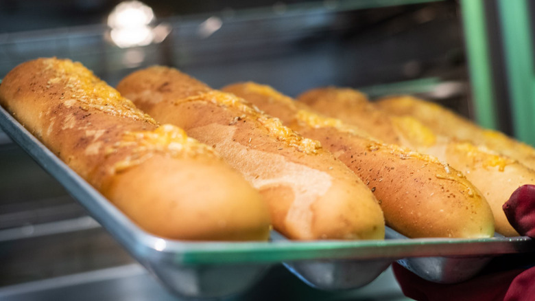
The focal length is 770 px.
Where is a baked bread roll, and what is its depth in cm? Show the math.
Pixel: (388, 173)
Endpoints: (232, 84), (491, 235)
Size in the image = sqrt((491 - 232)^2 + (235 - 84)^2) = 300 px
Real size ≈ 20.0 cm
Distance from the camera = focal length * real size / size in the image = 770 * 20.0 / 300 = 51.3 cm
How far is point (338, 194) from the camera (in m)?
0.447
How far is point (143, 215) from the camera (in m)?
0.406
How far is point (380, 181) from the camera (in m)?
0.520
